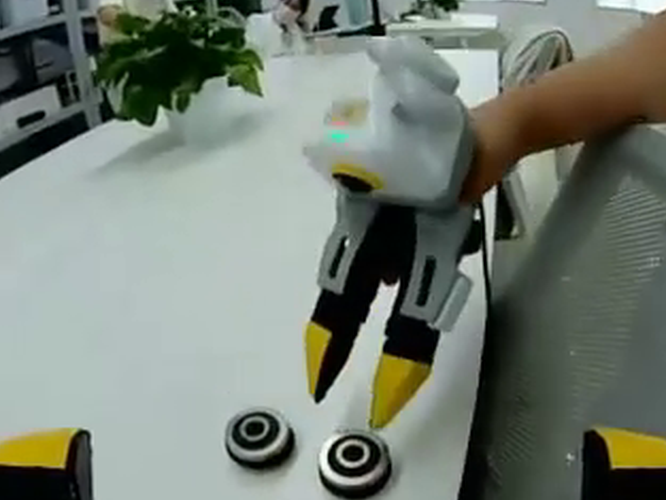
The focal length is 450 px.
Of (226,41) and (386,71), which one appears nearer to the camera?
(386,71)

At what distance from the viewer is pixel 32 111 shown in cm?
211.2

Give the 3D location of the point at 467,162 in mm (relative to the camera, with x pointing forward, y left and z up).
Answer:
(224, -70, 45)

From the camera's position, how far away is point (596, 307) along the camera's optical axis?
9.42 inches

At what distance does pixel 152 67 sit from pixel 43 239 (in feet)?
1.334

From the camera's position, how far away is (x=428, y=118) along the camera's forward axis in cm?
19.3

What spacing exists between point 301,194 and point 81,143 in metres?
0.852

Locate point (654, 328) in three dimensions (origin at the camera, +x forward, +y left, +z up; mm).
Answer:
(185, -163, -42)

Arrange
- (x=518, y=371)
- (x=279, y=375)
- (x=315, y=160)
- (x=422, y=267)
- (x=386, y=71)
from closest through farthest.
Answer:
1. (x=386, y=71)
2. (x=315, y=160)
3. (x=422, y=267)
4. (x=518, y=371)
5. (x=279, y=375)

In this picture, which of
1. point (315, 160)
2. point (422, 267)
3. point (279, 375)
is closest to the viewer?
point (315, 160)

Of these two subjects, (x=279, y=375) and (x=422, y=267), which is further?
(x=279, y=375)

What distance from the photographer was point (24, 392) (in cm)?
32.5

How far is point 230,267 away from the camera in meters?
0.473

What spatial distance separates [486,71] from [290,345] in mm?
1230

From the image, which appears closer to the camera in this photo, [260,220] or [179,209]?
[260,220]

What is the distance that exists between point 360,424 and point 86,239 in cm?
48.7

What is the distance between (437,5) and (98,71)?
13.175 feet

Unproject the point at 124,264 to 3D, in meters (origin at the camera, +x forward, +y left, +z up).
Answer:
(0.503, 0.252, -0.020)

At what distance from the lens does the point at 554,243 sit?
0.311 meters

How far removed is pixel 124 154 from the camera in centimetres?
92.5

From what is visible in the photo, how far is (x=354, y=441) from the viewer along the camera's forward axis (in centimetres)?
25.3

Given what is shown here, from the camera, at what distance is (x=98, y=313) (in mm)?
422

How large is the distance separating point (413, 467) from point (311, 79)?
1302mm
